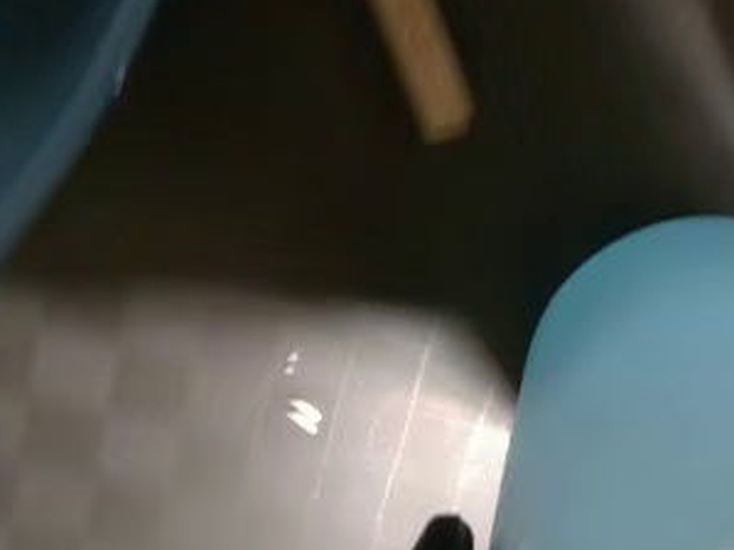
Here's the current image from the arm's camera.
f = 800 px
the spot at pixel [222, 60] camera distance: 12.6cm
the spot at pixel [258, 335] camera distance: 13.8cm
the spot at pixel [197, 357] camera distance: 14.0cm
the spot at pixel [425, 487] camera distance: 14.6cm
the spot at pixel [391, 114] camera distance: 12.7cm
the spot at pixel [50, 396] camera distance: 14.3cm
